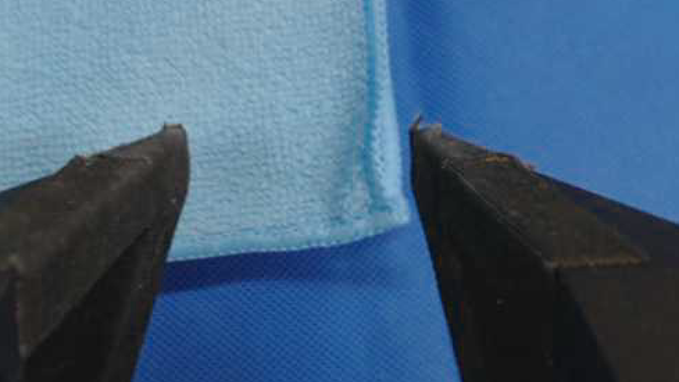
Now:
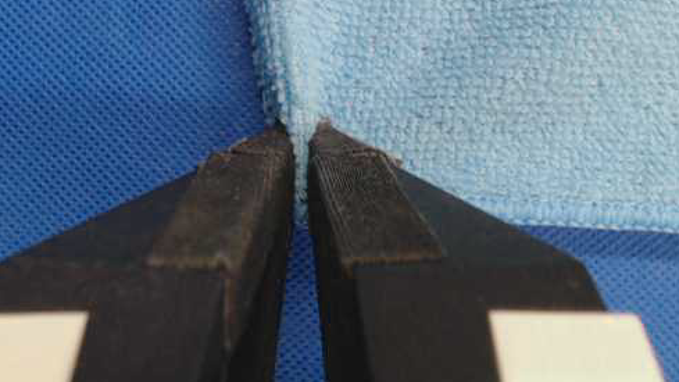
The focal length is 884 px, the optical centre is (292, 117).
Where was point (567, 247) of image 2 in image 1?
on the gripper
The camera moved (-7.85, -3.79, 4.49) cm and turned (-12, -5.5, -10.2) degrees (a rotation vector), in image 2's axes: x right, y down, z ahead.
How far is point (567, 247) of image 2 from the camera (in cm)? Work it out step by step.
Same point in image 1: it moves with the camera, so can't triangulate
Depth by eye ≈ 10.1 cm
